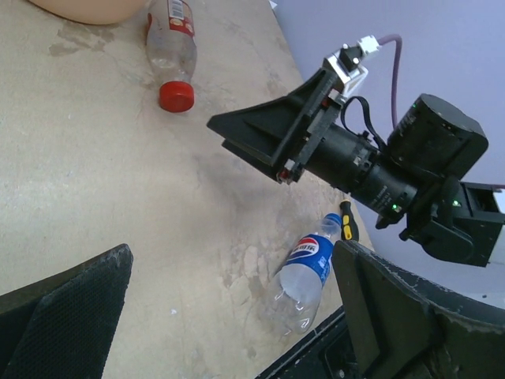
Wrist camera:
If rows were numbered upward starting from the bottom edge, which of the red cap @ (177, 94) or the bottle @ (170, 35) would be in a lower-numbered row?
the red cap

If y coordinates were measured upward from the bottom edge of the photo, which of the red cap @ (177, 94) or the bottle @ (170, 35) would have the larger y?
the bottle

